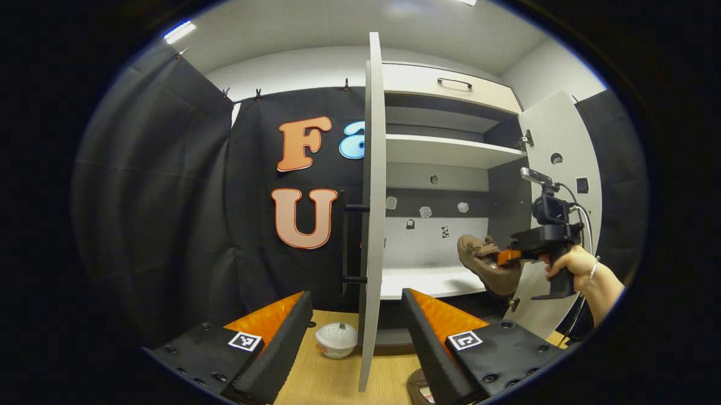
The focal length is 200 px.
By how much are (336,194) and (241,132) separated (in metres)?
0.737

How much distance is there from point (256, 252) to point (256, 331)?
1009mm

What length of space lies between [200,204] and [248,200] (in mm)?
280

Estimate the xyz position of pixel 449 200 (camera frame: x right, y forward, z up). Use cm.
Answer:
(34.5, 69.2, 0.8)

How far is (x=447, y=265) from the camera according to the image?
689 mm

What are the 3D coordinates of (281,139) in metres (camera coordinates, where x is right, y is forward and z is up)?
(-0.430, 0.947, 0.400)

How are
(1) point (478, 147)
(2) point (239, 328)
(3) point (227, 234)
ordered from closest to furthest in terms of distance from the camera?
(2) point (239, 328)
(1) point (478, 147)
(3) point (227, 234)

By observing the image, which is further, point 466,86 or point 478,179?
point 478,179

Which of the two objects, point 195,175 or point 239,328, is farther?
point 195,175

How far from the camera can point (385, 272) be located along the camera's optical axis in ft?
2.070

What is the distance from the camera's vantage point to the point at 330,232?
0.918m

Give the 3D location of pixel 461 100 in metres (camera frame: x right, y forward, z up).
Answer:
(0.331, 0.482, 0.379)

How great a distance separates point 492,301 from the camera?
0.575 metres

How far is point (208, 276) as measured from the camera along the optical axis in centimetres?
62.9

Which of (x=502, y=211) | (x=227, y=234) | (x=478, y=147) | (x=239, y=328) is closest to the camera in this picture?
(x=239, y=328)

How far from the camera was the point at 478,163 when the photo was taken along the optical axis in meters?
0.609

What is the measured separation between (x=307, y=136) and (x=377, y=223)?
90.4 centimetres

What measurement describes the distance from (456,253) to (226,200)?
112.3cm

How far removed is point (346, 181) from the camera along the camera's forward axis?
36.32 inches

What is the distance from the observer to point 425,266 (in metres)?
0.691

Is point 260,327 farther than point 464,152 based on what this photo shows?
No

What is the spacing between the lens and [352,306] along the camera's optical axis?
91.2 cm

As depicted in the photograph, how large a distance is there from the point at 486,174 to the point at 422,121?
369 millimetres
